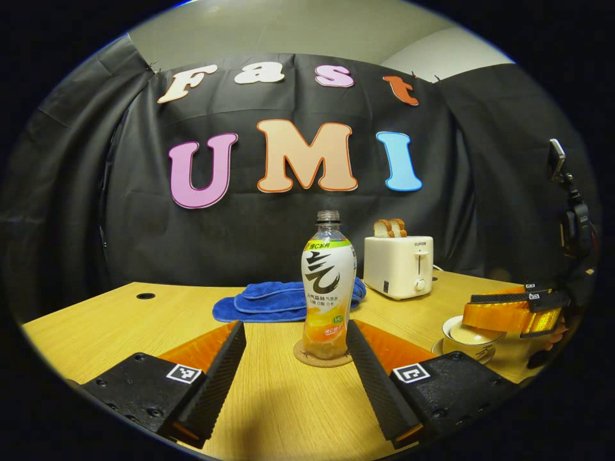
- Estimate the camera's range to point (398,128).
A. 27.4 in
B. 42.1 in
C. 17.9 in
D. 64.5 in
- A. 27.4 in
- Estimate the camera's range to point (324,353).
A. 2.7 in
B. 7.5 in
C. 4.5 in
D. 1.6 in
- B. 7.5 in
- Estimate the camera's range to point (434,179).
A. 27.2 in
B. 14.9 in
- A. 27.2 in
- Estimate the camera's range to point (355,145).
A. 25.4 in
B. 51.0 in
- A. 25.4 in
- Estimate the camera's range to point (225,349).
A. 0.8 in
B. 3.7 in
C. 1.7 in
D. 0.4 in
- B. 3.7 in
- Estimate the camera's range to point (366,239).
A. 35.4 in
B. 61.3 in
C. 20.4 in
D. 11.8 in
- C. 20.4 in
